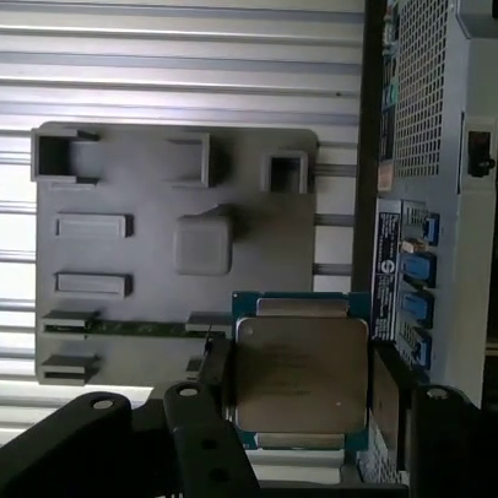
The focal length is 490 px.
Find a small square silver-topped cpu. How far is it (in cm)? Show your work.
Location: (302, 368)
Endpoints: (301, 318), (301, 433)
Apparent size = 433 - 318 = 115 px
Actual size ≈ 3.8 cm
Depth = focal length * actual size / apparent size = 490 * 3.8 / 115 = 16.2 cm
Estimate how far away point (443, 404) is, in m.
0.109
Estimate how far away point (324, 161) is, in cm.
38.2
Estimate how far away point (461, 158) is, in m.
0.210
